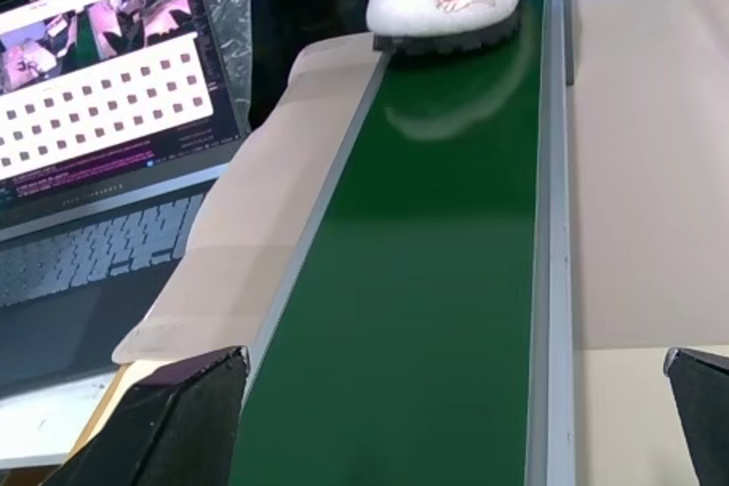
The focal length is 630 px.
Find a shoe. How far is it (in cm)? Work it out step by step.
Pixel: (437, 2)
Endpoints: (368, 3), (518, 3)
Size in the image = 518 − 368 = 150 px
Real size ≈ 7.8 cm
Depth = focal length × real size / size in the image = 630 × 7.8 / 150 = 32.8 cm
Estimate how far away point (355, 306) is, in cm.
19.2
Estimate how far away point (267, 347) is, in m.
0.19
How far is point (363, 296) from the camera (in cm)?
19.4
